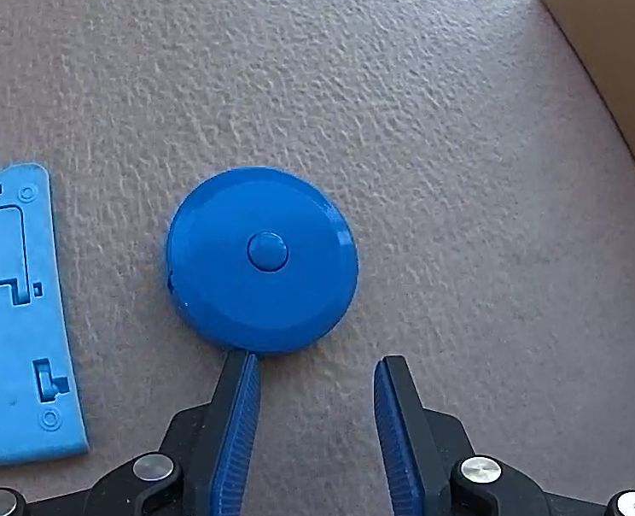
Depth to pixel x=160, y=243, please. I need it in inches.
5.3
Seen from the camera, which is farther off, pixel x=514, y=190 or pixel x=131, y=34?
pixel x=514, y=190
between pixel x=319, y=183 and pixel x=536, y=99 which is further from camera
pixel x=536, y=99
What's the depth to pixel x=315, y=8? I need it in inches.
7.2
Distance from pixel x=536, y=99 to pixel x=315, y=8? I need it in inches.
4.0
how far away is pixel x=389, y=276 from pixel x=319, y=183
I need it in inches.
1.4
